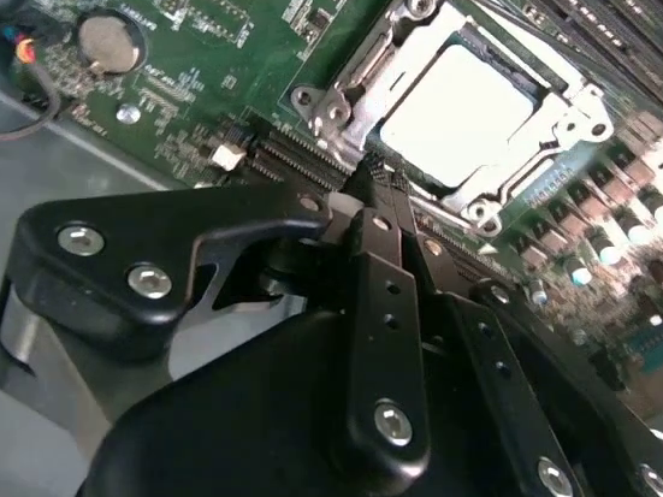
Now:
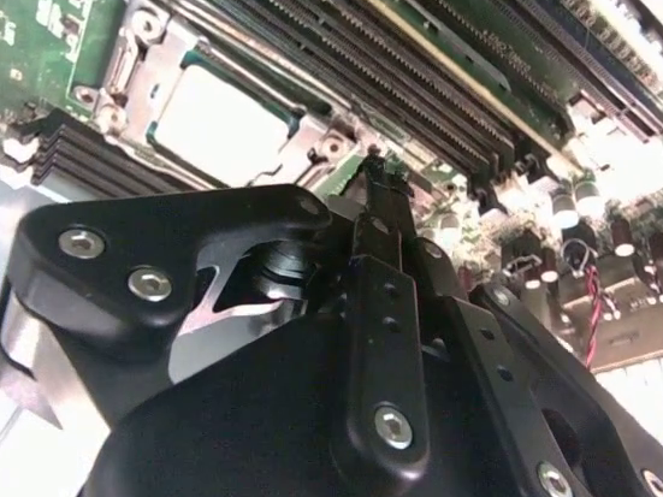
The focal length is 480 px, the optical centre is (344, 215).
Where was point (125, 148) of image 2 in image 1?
[334, 154]
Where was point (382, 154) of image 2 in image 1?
[604, 135]
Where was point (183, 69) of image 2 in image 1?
[439, 52]
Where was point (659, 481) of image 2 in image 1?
on the gripper
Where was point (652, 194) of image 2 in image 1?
out of view
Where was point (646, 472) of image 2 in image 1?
on the gripper
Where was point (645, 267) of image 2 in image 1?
out of view
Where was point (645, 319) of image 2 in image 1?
out of view
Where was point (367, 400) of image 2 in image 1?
on the gripper
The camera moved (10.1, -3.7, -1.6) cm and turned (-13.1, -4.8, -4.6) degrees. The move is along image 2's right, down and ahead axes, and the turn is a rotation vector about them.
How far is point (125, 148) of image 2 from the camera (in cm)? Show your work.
Same point in image 1: (334, 154)
Lens distortion: small
Corrected for the turn = (334, 154) rotated by (13.1, 4.8, 4.6) degrees = (385, 38)
Parallax in x = 385 − 125 = 260 px
Pixels from centre = 385 − 344 = 41 px
Depth = (focal length × move right − pixels from centre × move ahead) / parallax = (480 × 10.1 − 41 × (-1.6)) / 260 = (4848 − (-65.6)) / 260 = 4913.6 / 260 = 18.9 cm
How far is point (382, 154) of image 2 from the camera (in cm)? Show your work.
Same point in image 1: (604, 135)
Lens distortion: small
Corrected for the turn = (604, 135) rotated by (13.1, 4.8, 4.6) degrees = (689, 34)
Parallax in x = 689 − 382 = 307 px
Pixels from centre = 689 − 344 = 345 px
Depth = (focal length × move right − pixels from centre × move ahead) / parallax = (480 × 10.1 − 345 × (-1.6)) / 307 = (4848 − (-552)) / 307 = 5400 / 307 = 17.6 cm
